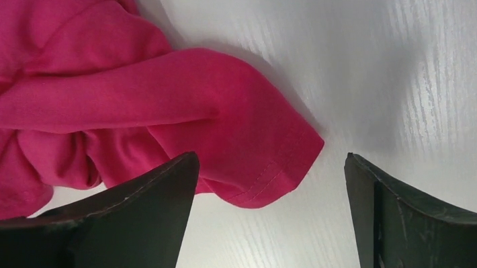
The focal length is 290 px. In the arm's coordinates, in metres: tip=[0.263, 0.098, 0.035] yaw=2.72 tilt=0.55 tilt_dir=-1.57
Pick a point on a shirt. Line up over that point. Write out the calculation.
Shirt: pixel (253, 146)
Where the gripper would land: (271, 153)
Error right in the picture ≈ -0.010 m
Error up in the picture ≈ 0.004 m
Picture right, in the arm's axes = (cos(yaw), sin(yaw)) = (cos(2.72), sin(2.72)) = (-0.912, 0.409)
Picture up, in the arm's axes = (-sin(yaw), cos(yaw)) = (-0.409, -0.912)
Move = error right × picture right + error up × picture up = -0.010 × (-0.912, 0.409) + 0.004 × (-0.409, -0.912) = (0.007, -0.008) m
Target = tip + move = (0.263, 0.098) + (0.007, -0.008) = (0.270, 0.090) m
Length of the move = √(0.007² + (-0.008)²) = 0.011 m
Lined up before moving (within 0.02 m)? 0.011 < 0.02, so yes
